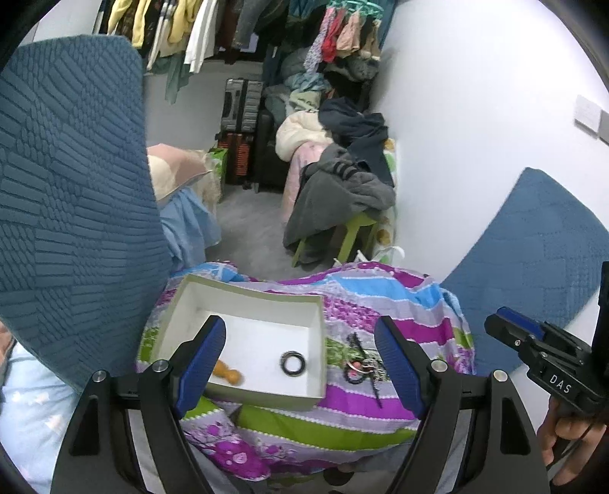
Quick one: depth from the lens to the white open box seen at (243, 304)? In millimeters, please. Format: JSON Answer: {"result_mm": 417}
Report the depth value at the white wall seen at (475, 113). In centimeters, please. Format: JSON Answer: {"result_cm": 51}
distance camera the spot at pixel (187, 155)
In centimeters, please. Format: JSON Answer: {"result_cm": 53}
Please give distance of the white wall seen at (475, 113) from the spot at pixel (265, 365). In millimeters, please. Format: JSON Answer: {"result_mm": 946}
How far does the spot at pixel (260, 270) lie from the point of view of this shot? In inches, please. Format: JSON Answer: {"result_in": 45}
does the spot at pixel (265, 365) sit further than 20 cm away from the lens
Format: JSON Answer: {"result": true}
